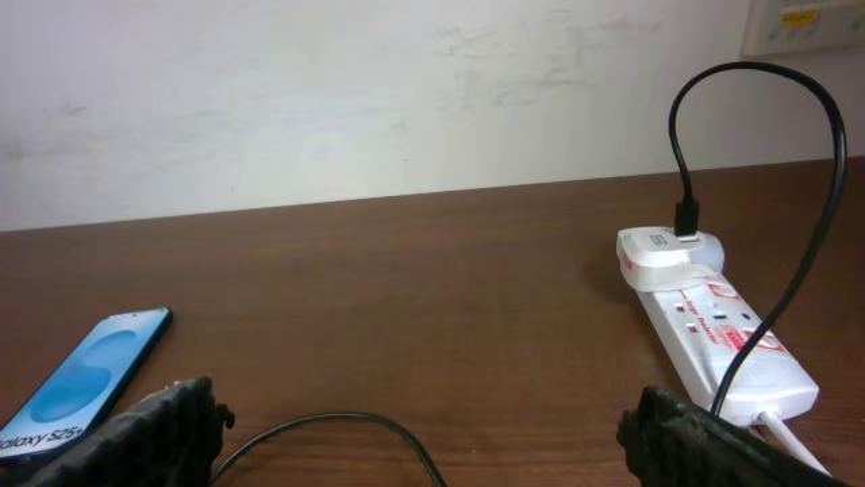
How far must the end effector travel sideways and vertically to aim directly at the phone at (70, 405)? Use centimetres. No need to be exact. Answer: left 28cm / down 18cm
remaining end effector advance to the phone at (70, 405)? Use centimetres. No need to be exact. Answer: approximately 18cm
